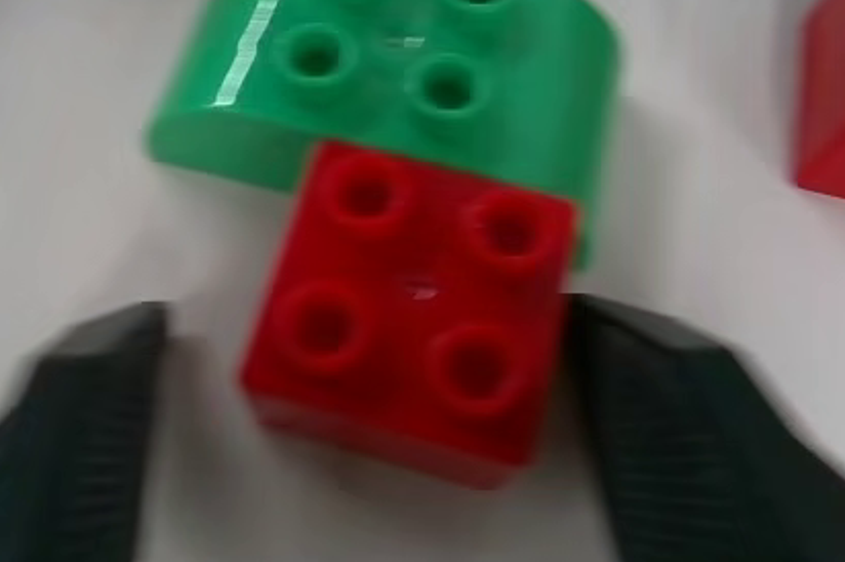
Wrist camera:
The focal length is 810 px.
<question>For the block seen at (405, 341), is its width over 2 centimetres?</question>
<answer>yes</answer>
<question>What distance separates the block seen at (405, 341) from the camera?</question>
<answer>8.7 centimetres</answer>
